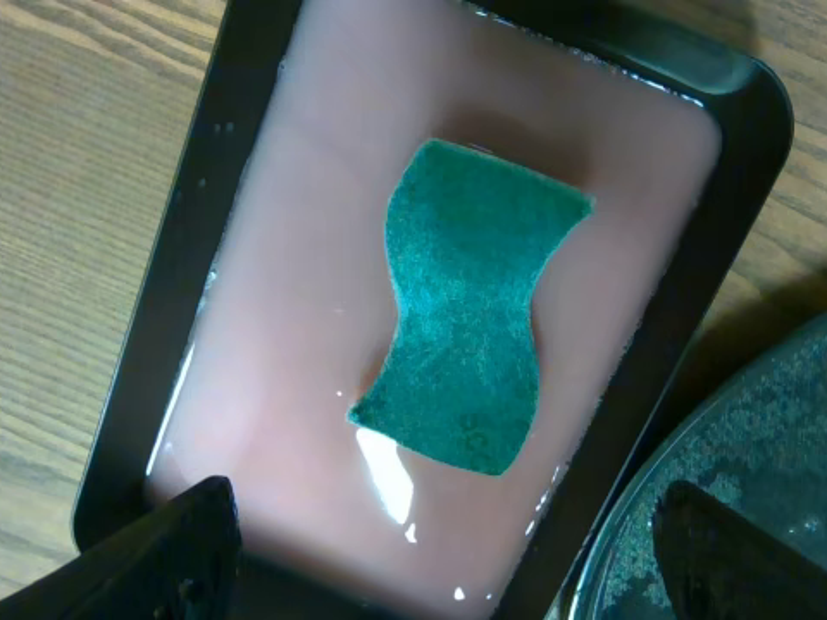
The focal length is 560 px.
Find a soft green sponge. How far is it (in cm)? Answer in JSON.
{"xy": [483, 217], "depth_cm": 19.9}
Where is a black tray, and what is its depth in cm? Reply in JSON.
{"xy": [674, 59], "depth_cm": 19.4}
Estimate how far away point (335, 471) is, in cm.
25.0
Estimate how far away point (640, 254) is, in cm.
22.5
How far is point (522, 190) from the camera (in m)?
0.20
